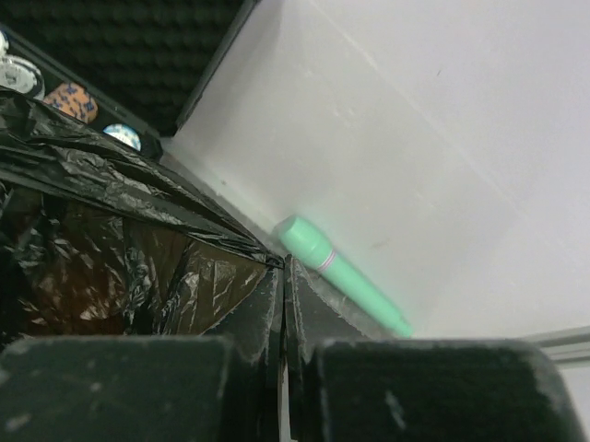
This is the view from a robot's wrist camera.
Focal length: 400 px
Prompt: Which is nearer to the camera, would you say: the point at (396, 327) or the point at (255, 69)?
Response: The point at (255, 69).

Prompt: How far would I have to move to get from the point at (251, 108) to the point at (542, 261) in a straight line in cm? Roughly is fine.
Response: Around 33 cm.

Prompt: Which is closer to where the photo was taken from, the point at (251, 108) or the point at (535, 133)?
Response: The point at (535, 133).

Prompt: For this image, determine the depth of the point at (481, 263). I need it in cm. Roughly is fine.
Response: Around 43 cm.

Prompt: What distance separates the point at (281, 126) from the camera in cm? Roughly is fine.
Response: Around 41 cm.

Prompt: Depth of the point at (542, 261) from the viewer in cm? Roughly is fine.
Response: Around 39 cm.

